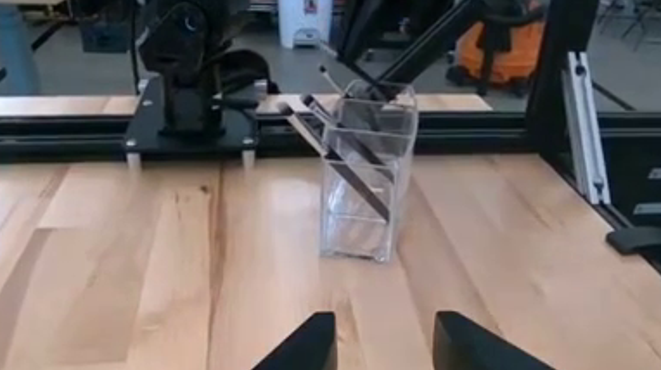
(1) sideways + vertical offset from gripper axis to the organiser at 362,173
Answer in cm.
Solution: The gripper should go 1 cm right and 4 cm down.
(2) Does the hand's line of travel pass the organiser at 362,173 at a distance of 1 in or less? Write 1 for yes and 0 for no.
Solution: 0
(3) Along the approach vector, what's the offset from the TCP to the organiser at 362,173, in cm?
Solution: About 31 cm, forward only.
